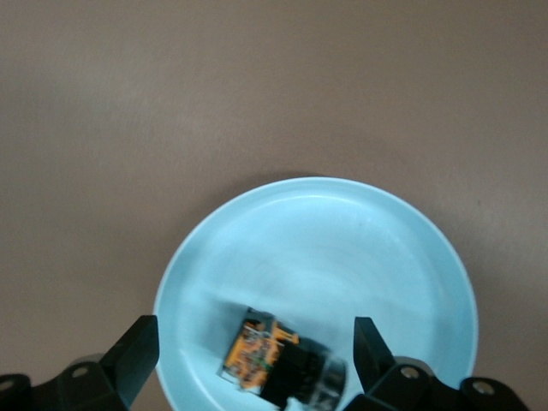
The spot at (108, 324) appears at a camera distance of 21 cm.
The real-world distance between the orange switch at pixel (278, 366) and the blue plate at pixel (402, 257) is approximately 10 cm.
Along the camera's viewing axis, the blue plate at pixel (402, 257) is 20 cm out.
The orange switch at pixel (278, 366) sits 18 cm from the camera.
